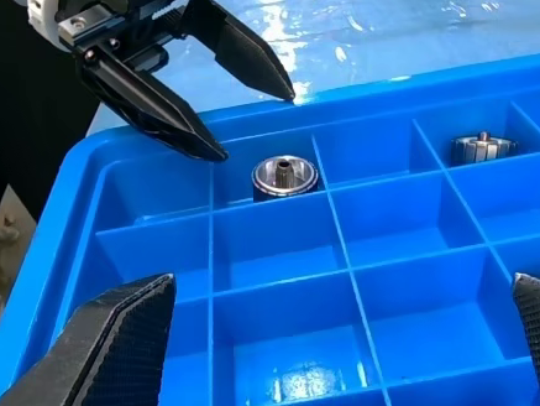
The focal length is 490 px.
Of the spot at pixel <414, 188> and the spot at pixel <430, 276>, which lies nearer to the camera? spot at pixel <430, 276>
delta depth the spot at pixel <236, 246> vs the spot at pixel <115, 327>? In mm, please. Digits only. 153
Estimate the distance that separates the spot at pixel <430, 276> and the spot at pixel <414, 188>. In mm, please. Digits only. 47
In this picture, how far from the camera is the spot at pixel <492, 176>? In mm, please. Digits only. 219
